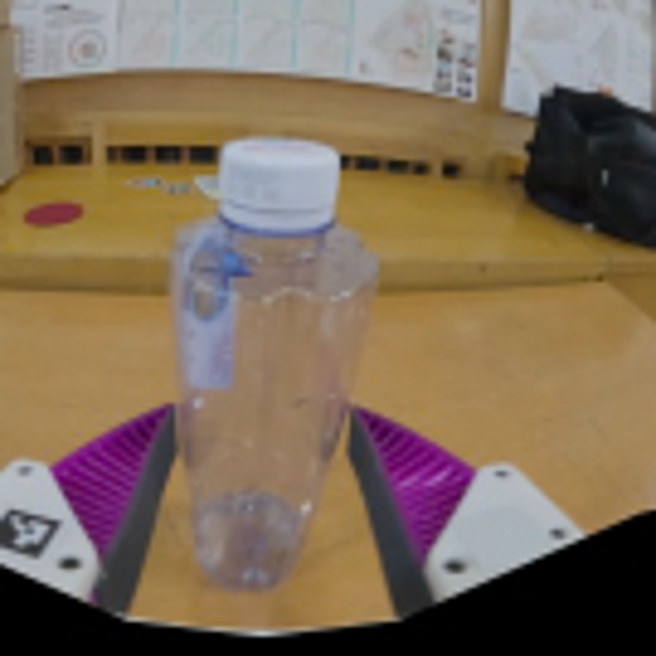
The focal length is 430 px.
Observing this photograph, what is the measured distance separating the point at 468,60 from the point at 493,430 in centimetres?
88.7

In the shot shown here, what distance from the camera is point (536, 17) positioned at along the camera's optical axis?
803 mm

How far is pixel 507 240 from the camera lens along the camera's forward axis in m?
0.630

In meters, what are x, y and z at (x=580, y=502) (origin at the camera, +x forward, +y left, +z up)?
(0.275, -0.211, -0.153)

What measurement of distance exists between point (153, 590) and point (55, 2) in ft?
3.199

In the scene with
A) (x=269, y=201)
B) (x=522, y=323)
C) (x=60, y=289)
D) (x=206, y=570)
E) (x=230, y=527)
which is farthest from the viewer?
(x=522, y=323)

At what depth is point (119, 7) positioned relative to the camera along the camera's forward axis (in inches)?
23.01

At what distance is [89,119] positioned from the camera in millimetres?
712

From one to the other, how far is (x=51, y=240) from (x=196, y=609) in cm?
43.2

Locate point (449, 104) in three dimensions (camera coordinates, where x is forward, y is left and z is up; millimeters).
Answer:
(896, -313, 518)

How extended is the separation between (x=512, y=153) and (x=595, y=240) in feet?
1.341

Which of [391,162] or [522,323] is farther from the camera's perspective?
[391,162]

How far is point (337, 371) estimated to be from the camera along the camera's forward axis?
0.395 ft

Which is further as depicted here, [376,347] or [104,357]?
[376,347]

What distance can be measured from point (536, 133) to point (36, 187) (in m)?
1.008

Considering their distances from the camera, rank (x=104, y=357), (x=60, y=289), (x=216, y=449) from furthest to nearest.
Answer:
(x=60, y=289) → (x=104, y=357) → (x=216, y=449)

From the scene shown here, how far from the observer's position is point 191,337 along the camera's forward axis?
0.110 metres

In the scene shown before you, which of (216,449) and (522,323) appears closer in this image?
(216,449)

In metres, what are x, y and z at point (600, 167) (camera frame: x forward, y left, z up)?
(0.685, -0.571, 0.285)

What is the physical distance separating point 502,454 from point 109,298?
1.391 ft

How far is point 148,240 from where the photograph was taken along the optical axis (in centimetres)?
45.8

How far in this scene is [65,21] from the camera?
563 millimetres

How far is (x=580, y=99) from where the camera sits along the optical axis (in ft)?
2.254
